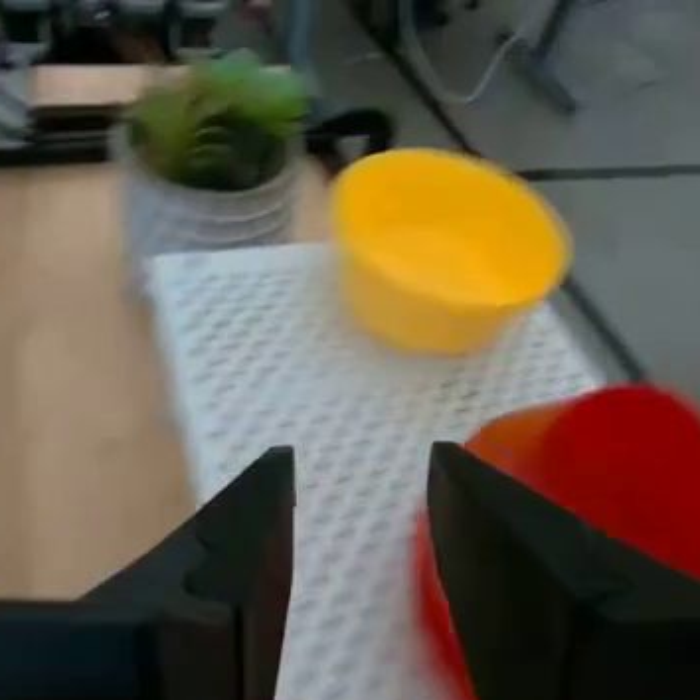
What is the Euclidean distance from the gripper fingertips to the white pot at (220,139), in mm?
Around 339 millimeters to the white pot at (220,139).
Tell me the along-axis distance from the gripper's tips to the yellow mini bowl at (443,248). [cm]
Roughly 27.2 centimeters ahead of the tips.
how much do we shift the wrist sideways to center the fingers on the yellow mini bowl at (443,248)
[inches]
2.9 inches to the right.
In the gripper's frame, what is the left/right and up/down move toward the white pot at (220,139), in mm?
The gripper should go 58 millimeters to the left and 44 millimeters up.
